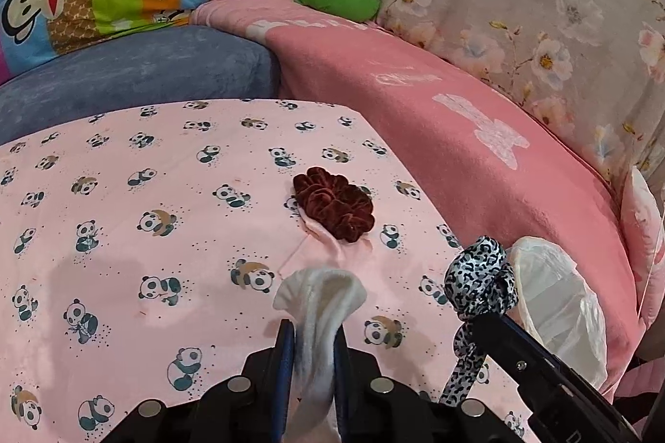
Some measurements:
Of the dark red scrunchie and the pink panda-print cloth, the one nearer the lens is the pink panda-print cloth.
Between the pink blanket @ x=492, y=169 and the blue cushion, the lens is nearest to the pink blanket.
